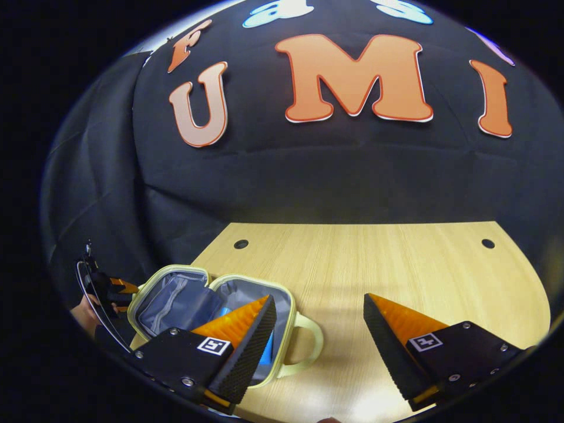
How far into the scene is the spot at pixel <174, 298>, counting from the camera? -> Somewhere near 40.7 cm.
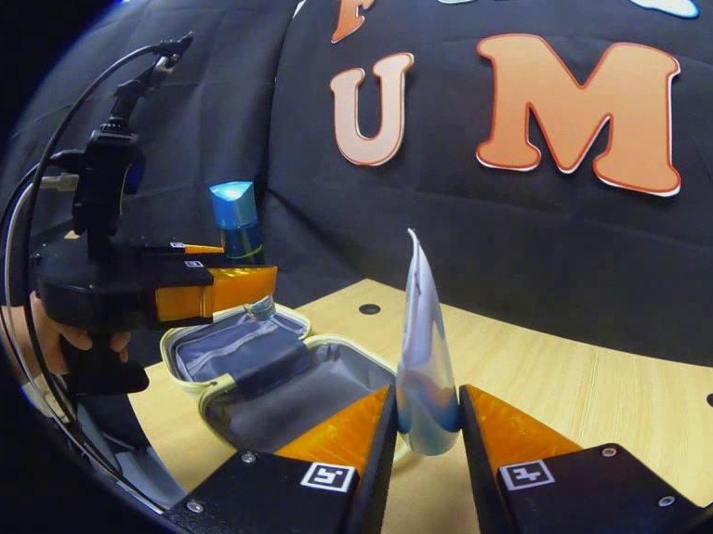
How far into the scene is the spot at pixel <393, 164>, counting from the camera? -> Somewhere near 64.7 cm.
